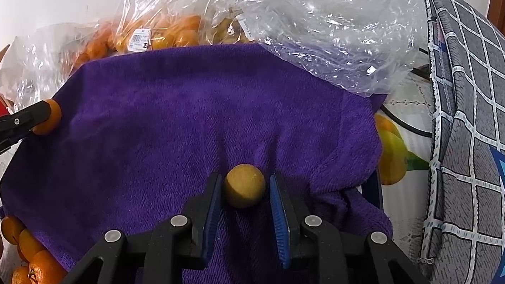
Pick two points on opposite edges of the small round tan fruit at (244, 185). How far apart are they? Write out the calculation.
Actual size: about 2.4 cm
Opposite edges: (241, 164), (247, 207)
Size in pixels = sqrt((247 - 241)^2 + (207 - 164)^2) = 43 px
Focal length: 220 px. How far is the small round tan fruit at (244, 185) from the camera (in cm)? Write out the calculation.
Depth = focal length * actual size / size in pixels = 220 * 2.4 / 43 = 12.3 cm
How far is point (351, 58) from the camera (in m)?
0.146
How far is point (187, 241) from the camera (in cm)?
7.0
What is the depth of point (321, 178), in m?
0.119
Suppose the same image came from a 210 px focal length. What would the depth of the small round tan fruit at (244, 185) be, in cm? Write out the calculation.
Depth = focal length * actual size / size in pixels = 210 * 2.4 / 43 = 11.7 cm
